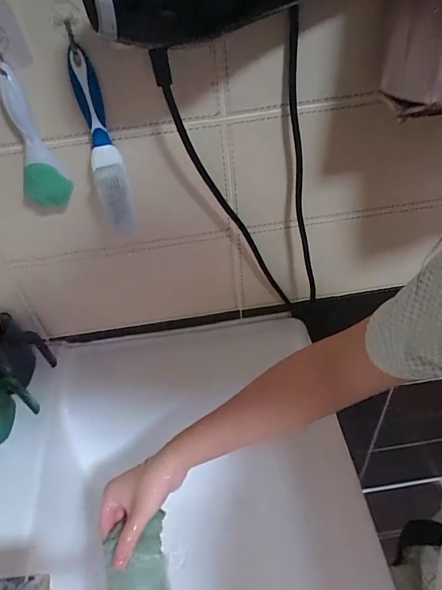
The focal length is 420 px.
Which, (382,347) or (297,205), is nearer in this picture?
(382,347)

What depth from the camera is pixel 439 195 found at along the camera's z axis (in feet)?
1.825

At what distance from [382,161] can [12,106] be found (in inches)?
16.36

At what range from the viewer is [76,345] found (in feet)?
2.197

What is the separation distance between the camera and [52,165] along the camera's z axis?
1.465 ft

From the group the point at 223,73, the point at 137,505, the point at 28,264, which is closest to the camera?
the point at 223,73

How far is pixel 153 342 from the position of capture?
0.674 meters

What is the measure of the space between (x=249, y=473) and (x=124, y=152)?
432mm

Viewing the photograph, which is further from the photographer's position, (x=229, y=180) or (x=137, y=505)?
(x=229, y=180)

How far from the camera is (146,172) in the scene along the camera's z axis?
486 millimetres

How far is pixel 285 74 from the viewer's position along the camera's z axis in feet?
1.354

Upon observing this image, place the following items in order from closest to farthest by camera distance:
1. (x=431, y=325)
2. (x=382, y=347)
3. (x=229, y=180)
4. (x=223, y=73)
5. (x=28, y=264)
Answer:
1. (x=431, y=325)
2. (x=382, y=347)
3. (x=223, y=73)
4. (x=229, y=180)
5. (x=28, y=264)

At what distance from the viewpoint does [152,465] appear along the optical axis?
18.82 inches

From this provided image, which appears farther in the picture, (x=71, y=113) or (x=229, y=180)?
(x=229, y=180)

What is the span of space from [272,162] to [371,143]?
11.9 centimetres

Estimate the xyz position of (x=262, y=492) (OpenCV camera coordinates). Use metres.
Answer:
(0.054, 0.259, 0.566)

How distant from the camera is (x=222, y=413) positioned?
474 mm

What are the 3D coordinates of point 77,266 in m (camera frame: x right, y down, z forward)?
(-0.194, -0.039, 0.569)

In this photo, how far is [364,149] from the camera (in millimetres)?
499

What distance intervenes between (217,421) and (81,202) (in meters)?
0.296

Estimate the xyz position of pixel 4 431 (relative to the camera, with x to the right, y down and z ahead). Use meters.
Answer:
(-0.283, 0.178, 0.554)

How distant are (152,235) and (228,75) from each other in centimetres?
21.1

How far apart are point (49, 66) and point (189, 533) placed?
1.823 ft
